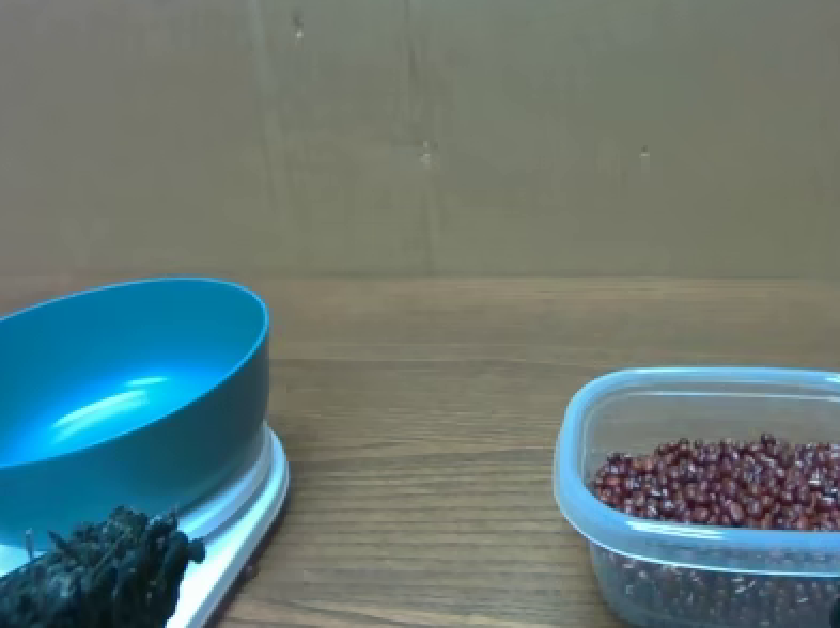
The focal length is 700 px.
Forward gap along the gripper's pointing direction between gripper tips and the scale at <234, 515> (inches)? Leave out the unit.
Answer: 7.3
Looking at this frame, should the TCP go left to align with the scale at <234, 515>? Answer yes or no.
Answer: Yes
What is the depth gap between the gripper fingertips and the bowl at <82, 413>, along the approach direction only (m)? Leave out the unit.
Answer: 0.247
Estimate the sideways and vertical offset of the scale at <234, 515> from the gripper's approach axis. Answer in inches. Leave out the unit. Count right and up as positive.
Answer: (-5.5, -6.4)
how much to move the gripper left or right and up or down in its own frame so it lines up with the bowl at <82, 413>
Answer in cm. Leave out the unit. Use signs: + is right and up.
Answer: (-24.5, -14.7)
